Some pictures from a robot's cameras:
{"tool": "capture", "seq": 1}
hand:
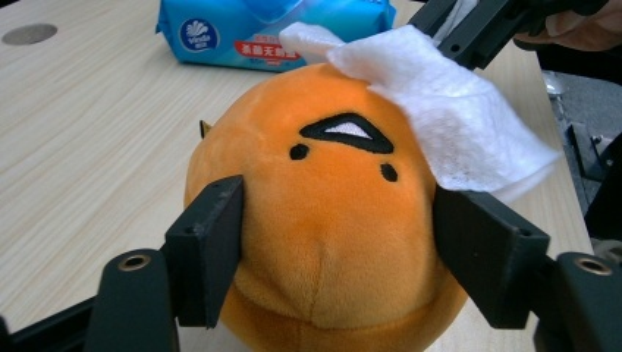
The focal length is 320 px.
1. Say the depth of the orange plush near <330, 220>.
79 mm.
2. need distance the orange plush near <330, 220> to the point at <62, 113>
276 mm.
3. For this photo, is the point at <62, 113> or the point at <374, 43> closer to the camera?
The point at <374, 43>.
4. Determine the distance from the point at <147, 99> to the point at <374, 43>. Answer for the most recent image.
228 mm.
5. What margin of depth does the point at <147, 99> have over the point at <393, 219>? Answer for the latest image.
188 mm.
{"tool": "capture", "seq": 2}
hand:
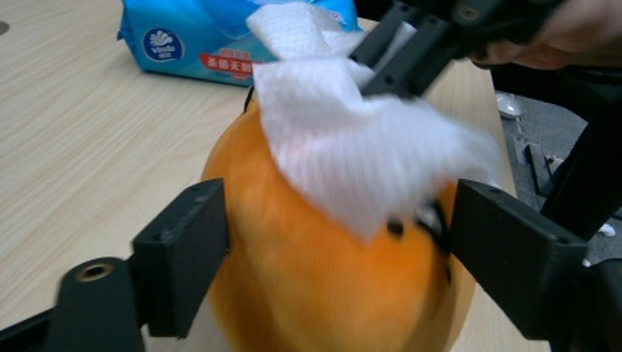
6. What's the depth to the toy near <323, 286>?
91 mm.
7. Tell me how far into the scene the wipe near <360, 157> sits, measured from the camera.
97 mm.
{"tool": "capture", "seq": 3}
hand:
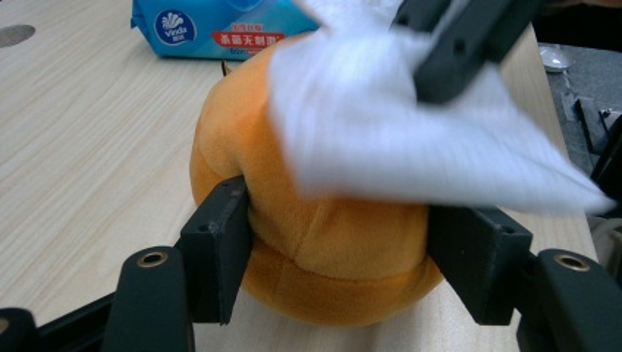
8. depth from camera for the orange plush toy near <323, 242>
81 mm.
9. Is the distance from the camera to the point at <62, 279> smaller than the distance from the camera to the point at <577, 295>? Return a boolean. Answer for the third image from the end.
False
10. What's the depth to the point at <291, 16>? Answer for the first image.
255 mm.
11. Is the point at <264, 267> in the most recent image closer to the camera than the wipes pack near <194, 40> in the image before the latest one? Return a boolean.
True
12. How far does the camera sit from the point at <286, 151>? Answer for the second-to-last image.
104 mm.
